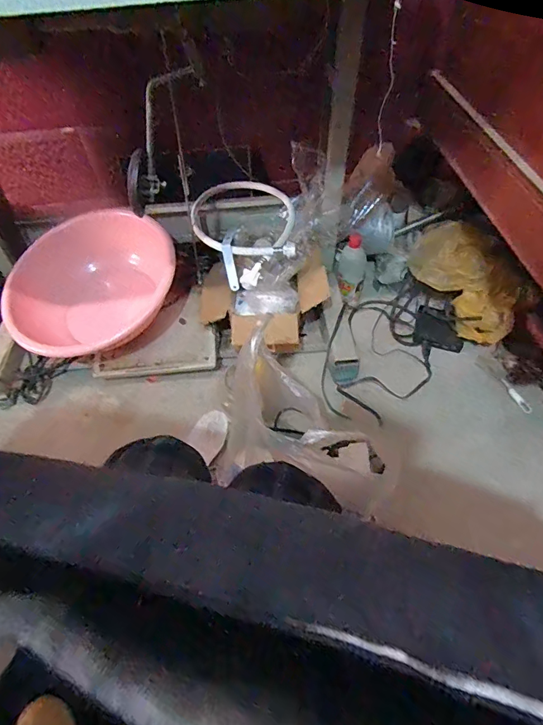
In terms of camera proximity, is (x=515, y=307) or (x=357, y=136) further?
(x=515, y=307)

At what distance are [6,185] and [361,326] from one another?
932 mm

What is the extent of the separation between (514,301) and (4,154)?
118.6cm

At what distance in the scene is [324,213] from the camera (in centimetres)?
91.6

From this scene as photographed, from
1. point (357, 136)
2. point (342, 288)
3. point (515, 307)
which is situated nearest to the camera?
point (357, 136)

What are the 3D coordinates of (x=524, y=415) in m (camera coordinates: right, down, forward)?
(0.518, 0.103, 0.937)

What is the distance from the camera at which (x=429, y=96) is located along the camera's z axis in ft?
3.187

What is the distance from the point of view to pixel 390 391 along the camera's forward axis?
96.4 centimetres

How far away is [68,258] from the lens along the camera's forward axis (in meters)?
0.964

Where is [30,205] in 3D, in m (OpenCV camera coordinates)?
(-0.630, -0.410, 1.063)

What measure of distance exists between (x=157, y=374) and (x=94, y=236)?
0.366 metres

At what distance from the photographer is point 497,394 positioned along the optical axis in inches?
37.90

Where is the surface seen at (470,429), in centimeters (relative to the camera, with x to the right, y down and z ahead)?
(42.6, 13.7, 97.5)

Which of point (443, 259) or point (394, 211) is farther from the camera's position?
point (394, 211)

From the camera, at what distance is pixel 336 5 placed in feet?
2.130

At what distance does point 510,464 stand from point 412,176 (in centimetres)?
70.9

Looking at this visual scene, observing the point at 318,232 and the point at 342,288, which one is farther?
the point at 342,288

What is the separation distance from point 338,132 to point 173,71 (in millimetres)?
323

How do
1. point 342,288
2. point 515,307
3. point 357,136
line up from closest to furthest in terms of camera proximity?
point 357,136, point 515,307, point 342,288

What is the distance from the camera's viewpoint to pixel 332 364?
93.7 cm

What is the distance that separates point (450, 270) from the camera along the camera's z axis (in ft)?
3.149

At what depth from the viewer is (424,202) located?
44.49 inches

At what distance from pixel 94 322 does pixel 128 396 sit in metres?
0.200
